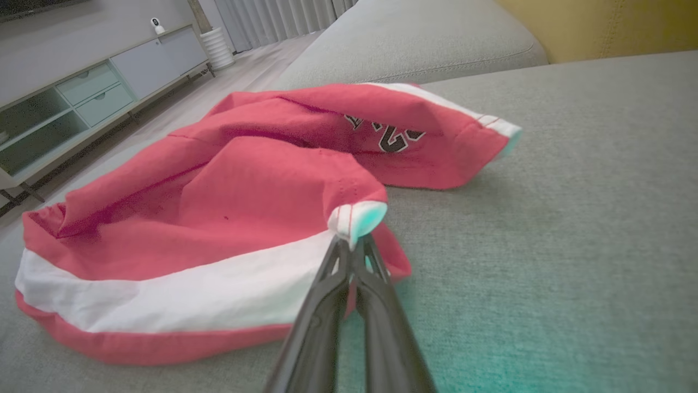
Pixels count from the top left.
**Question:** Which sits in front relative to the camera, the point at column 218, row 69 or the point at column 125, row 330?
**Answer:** the point at column 125, row 330

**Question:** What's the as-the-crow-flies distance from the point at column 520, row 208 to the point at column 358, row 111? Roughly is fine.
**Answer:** approximately 10 cm

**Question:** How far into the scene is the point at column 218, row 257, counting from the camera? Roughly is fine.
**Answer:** approximately 13 cm

